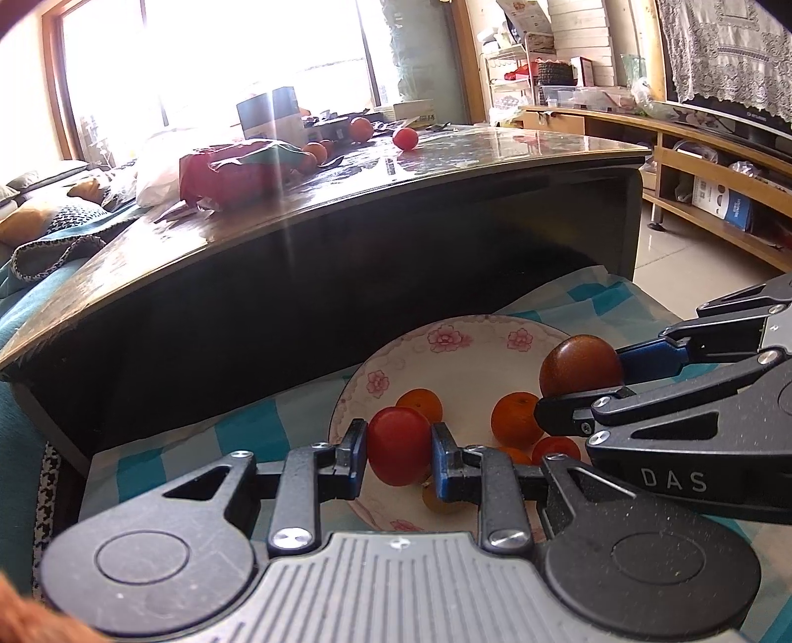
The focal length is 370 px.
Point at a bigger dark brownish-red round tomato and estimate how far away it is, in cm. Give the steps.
Location: (400, 434)
Endpoints: (398, 407), (398, 485)
Span in the image = 485 - 407 = 78 px
Actual span ≈ 3.2 cm
Distance from the camera = focal length × actual span / span in the image = 370 × 3.2 / 78 = 15.2 cm
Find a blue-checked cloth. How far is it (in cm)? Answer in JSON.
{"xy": [595, 302], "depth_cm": 29.8}
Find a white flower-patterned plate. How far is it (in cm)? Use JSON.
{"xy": [474, 360], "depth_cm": 26.9}
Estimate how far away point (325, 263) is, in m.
0.24
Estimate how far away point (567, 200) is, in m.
0.28
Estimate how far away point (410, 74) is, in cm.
214.1
